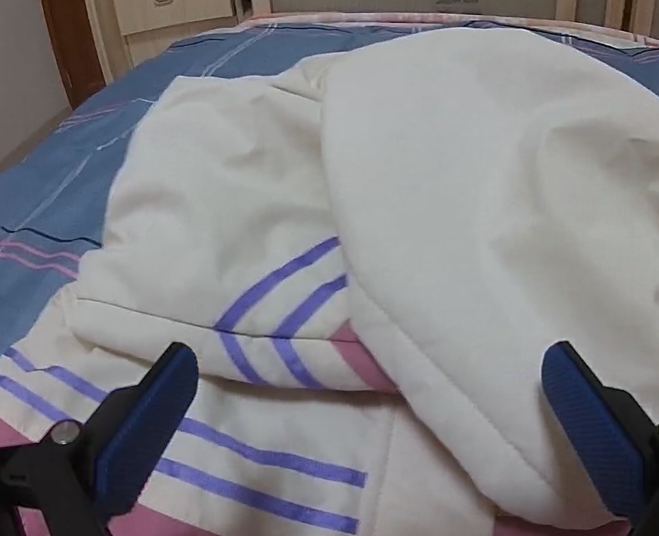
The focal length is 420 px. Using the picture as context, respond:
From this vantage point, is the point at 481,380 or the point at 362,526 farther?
the point at 362,526

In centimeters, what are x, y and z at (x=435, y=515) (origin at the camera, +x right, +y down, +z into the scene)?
(4.0, 10.3, 14.8)

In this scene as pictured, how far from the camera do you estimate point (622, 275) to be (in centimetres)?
12.8

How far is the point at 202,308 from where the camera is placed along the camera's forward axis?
189 mm

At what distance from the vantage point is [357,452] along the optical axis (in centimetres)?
16.9

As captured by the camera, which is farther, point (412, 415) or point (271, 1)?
point (271, 1)

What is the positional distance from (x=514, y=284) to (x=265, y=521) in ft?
0.433

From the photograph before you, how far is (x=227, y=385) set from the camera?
188 millimetres

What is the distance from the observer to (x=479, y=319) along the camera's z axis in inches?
5.18

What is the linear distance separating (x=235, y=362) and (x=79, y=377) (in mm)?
89

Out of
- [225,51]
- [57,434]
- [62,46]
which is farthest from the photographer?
[62,46]

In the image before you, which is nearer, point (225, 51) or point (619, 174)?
point (619, 174)

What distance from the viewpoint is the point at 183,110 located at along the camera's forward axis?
10.09 inches

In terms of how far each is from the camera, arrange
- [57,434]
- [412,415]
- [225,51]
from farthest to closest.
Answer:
1. [225,51]
2. [412,415]
3. [57,434]

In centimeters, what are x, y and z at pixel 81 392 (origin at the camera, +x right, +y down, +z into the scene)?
(-12.7, 6.6, 18.2)

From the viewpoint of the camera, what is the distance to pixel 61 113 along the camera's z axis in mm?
1987

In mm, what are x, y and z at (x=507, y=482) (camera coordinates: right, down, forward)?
(53, 69, 111)

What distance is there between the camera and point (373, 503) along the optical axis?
153mm

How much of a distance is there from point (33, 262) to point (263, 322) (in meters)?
0.258

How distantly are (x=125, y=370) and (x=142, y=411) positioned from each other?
0.419 feet

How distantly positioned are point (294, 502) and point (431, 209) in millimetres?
129

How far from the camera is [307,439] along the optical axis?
0.564 feet

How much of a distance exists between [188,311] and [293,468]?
86 millimetres
